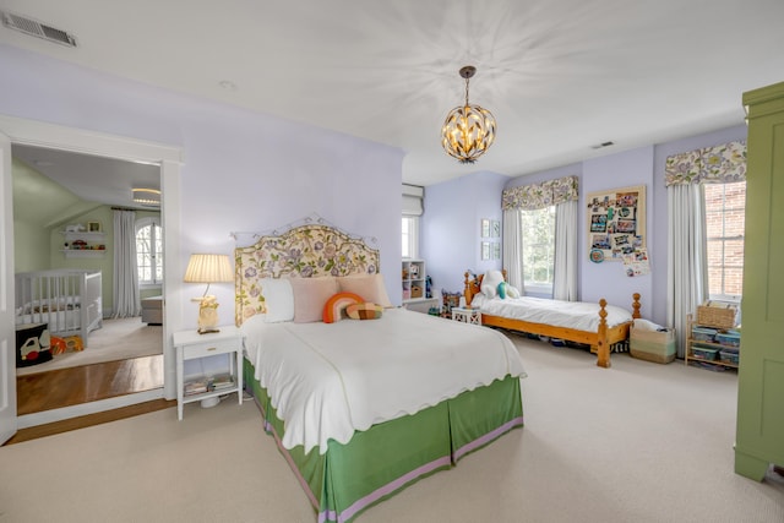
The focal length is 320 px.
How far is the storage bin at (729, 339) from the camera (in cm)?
346.1
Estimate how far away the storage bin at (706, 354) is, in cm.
361.1
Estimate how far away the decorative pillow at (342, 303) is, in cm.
295.5
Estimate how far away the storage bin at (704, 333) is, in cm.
363.5
